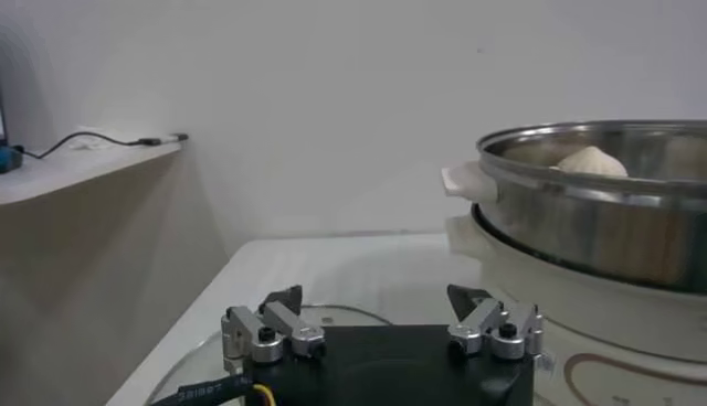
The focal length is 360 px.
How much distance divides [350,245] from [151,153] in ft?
1.232

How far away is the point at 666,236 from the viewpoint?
8.82 inches

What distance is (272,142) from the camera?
675mm

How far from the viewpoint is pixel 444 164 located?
0.666m

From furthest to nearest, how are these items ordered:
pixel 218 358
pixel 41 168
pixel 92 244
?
pixel 92 244 → pixel 41 168 → pixel 218 358

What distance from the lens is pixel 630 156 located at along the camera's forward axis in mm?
431

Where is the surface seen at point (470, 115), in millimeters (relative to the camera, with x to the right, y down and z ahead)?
(198, -160, 634)

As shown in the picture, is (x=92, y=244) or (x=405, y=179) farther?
(x=92, y=244)

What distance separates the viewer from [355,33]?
607 mm

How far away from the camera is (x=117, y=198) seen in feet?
2.382

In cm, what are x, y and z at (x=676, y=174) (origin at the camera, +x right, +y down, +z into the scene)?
(36.6, -3.6, 41.1)

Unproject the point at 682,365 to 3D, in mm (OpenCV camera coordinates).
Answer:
(226, 111, 250)

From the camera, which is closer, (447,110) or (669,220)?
(669,220)

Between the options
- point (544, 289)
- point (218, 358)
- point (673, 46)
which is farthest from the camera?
point (673, 46)

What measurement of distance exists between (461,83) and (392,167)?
0.610 feet

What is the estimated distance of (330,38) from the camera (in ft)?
2.009

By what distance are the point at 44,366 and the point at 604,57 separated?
1349mm

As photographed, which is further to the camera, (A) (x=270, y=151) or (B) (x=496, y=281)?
(A) (x=270, y=151)

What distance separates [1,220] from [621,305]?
3.471 ft

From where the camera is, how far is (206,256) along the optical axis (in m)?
0.755

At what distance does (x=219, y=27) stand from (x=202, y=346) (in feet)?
1.691

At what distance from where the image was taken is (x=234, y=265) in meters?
0.634

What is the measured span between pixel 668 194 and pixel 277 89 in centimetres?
57.7
